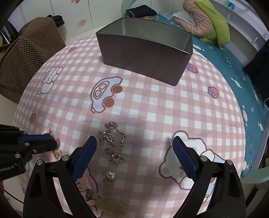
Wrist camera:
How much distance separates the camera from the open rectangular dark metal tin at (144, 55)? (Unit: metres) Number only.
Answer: 0.129
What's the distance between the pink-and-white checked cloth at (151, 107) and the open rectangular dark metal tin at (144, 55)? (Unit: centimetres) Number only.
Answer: 7.4
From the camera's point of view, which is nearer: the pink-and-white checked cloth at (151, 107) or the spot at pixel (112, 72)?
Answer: pink-and-white checked cloth at (151, 107)
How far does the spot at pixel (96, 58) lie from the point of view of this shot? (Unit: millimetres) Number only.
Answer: 188
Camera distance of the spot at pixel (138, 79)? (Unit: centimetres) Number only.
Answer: 16.3
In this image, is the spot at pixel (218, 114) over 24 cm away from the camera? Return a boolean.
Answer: False
